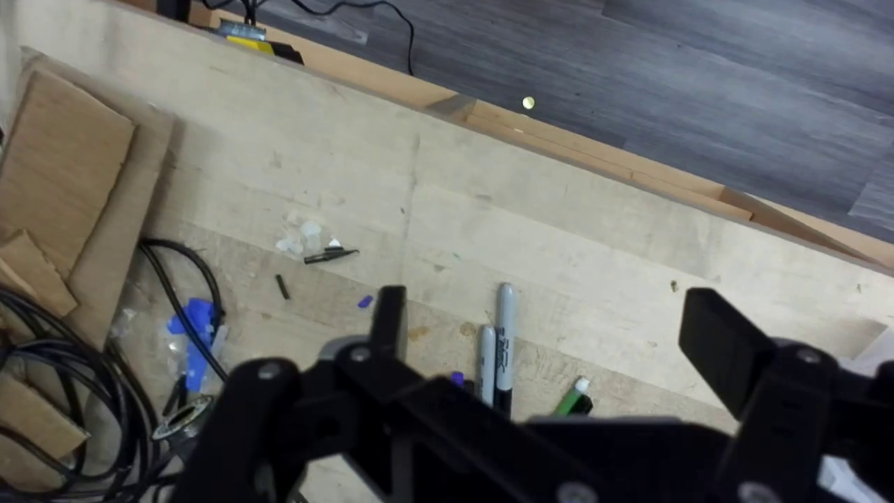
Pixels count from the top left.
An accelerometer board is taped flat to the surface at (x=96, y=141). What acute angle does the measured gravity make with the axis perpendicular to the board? about 6 deg
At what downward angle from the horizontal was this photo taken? about 71 deg
